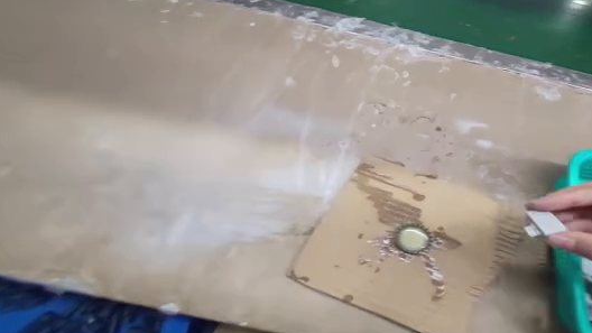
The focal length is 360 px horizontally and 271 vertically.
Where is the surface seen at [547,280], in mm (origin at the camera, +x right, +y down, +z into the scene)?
(210, 128, 278)

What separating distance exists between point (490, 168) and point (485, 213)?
0.065 meters

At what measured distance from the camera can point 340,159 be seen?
0.337 metres

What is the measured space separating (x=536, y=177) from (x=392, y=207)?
16.5 cm

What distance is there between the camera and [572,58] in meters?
0.397

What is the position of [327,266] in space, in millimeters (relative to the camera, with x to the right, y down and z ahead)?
(27, 102, 293)

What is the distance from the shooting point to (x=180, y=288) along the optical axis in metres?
0.295

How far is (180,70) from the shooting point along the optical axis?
37.8 centimetres

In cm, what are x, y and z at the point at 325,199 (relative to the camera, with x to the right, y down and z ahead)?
(2.8, 3.7, 31.8)

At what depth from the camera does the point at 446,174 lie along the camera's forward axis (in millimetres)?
328

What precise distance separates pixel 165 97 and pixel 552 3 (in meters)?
0.576

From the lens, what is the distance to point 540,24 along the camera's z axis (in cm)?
42.7

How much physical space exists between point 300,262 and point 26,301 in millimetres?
372

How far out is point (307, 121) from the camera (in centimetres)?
35.7

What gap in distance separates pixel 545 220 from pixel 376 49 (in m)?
0.311

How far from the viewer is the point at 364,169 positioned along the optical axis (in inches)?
12.98

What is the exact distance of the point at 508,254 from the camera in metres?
0.287

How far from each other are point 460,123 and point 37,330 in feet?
1.788
